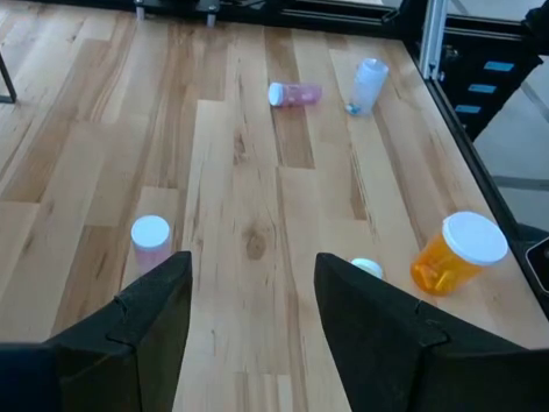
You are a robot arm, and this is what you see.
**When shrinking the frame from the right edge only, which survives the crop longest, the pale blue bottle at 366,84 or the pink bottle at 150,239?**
the pink bottle

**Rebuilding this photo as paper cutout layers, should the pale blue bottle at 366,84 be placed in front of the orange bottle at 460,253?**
no

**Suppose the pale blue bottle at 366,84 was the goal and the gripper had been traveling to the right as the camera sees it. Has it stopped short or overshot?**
stopped short

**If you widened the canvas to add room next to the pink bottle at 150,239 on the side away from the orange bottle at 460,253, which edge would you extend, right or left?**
left

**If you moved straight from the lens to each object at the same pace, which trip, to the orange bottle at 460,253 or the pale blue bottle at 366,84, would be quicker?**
the orange bottle

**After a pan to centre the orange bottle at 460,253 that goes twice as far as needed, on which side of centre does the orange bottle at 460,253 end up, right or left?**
left

